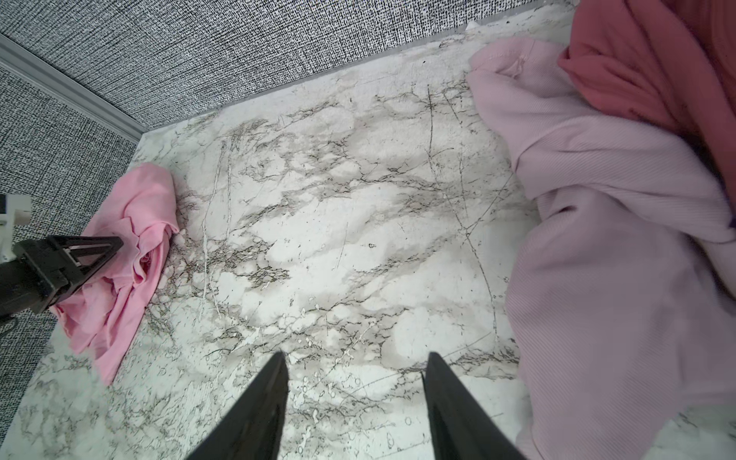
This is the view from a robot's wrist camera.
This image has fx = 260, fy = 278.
The camera is separated from the pale dusty-pink cloth located at <597, 259> by 6.6 inches.
From the pale dusty-pink cloth located at <597, 259> to the darker rose-red cloth located at <637, 72> it is 4.9 inches.
The distance between the lens and the spot at <225, 160> is 18.4 inches.
As for the darker rose-red cloth located at <637, 72> and the spot at <372, 410>, the farther away is the spot at <372, 410>.
For the spot at <381, 296> versus the spot at <142, 104>, closer to the camera is the spot at <381, 296>.
Of the spot at <81, 414> and the spot at <522, 350>, the more remote from the camera is the spot at <81, 414>.
